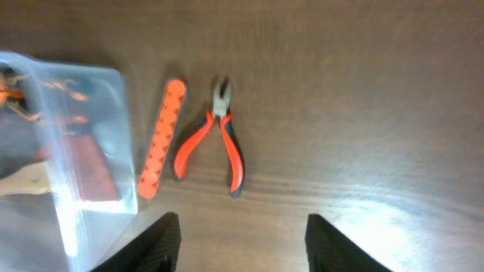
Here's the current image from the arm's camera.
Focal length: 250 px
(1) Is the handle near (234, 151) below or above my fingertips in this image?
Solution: above
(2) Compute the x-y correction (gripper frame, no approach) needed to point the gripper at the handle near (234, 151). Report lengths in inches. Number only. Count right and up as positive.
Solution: [-0.2, -1.6]
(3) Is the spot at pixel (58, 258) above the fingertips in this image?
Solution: no
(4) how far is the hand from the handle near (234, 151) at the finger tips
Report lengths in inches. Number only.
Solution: 5.5
